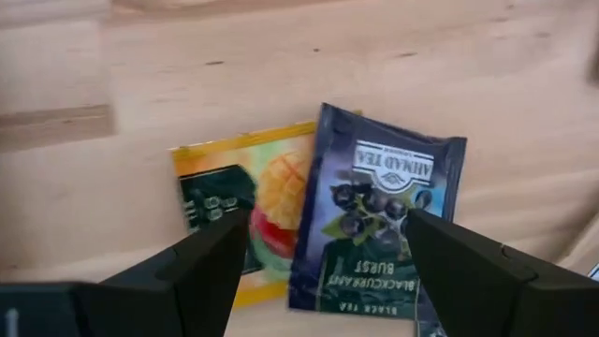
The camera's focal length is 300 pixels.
Going by the picture from the wrist, should the gripper shift up or shift down to point at the dark blue packet @ (x=386, y=169)?
Up
How far in the gripper's pointing direction does the dark blue packet @ (x=386, y=169) lie beyond the fingertips, in cm?
1.4 cm
Does reaching the dark blue packet @ (x=386, y=169) mean moving the hand left or right?
Right
